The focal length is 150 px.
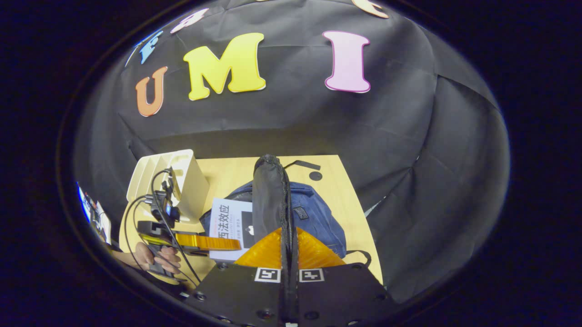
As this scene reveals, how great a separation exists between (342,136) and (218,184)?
603mm

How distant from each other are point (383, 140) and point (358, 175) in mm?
260

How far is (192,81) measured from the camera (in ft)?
1.38

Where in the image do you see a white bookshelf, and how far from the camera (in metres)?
[193,185], 0.458 metres

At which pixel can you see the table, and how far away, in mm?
(336, 190), 576 mm

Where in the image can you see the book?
(229, 220)

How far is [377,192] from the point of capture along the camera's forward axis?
0.81m

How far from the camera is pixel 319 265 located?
0.261 ft

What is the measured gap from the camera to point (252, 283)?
57mm

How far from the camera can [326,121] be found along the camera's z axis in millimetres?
569

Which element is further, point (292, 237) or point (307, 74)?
point (307, 74)

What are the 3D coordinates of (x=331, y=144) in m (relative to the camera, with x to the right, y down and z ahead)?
(0.205, -0.180, 0.671)

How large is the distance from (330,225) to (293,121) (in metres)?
0.46

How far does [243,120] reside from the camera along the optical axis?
1.882 ft

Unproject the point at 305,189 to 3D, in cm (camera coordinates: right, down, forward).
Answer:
(6.2, 4.5, 51.9)

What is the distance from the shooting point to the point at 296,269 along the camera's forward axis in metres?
0.08

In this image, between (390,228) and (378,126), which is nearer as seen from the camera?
(378,126)

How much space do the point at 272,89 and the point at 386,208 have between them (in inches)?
39.27

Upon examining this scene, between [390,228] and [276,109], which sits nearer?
[276,109]

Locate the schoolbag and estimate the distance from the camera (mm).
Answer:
(318,213), 448 mm

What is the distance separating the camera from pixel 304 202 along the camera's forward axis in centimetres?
48.1
